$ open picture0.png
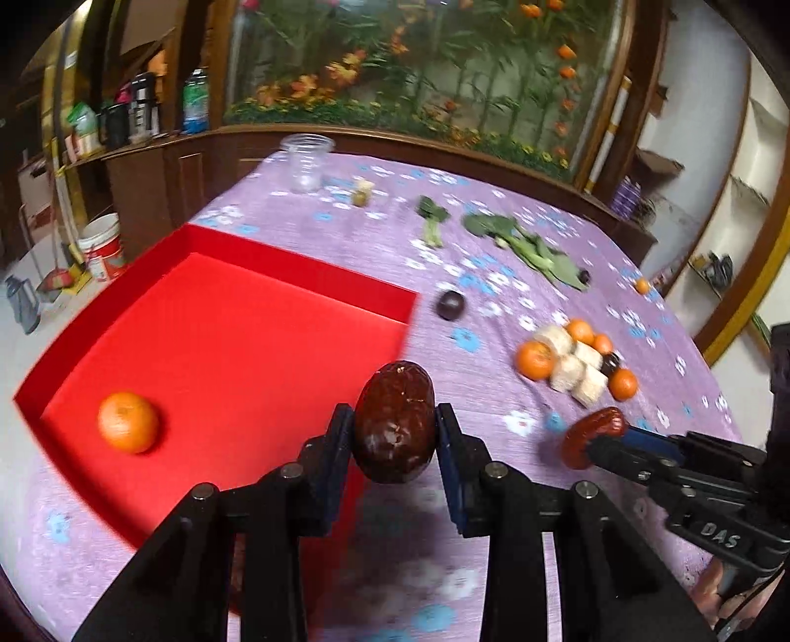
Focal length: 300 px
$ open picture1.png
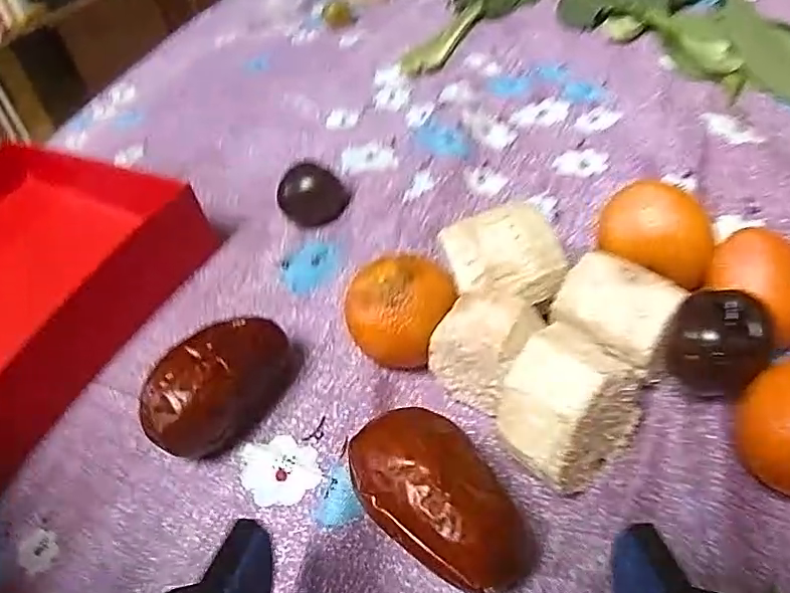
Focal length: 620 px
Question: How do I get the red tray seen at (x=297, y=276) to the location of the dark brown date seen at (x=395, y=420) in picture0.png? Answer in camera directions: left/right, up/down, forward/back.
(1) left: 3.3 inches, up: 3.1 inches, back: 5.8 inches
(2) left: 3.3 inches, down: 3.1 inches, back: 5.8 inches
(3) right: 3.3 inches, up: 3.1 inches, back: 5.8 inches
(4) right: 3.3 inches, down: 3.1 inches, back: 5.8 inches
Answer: 4

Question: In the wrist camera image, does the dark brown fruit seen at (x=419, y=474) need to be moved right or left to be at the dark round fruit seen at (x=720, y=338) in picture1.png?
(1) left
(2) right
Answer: 2

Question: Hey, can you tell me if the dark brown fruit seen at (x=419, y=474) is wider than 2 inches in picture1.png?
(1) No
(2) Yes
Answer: 1

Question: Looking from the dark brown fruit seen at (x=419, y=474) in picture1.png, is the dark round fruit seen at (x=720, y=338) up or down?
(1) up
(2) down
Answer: 1

